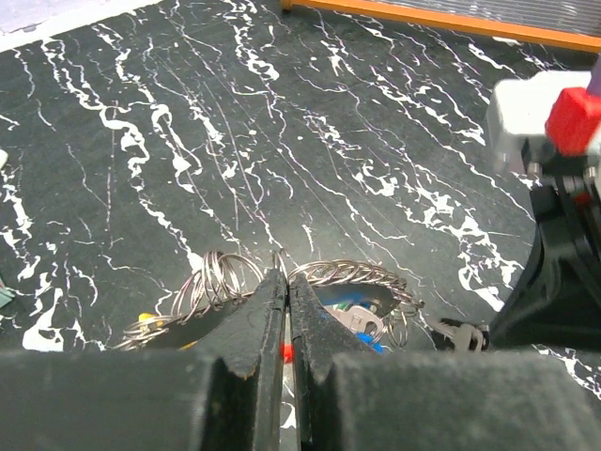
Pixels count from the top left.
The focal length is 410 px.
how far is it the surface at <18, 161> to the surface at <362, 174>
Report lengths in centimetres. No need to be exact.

33

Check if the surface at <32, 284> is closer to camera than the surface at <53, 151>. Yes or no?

Yes.

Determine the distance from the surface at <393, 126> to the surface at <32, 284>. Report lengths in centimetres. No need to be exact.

37

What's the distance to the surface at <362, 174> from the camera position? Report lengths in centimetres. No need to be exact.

40

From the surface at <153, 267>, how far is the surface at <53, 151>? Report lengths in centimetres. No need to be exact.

17

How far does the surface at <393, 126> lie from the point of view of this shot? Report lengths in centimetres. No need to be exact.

43

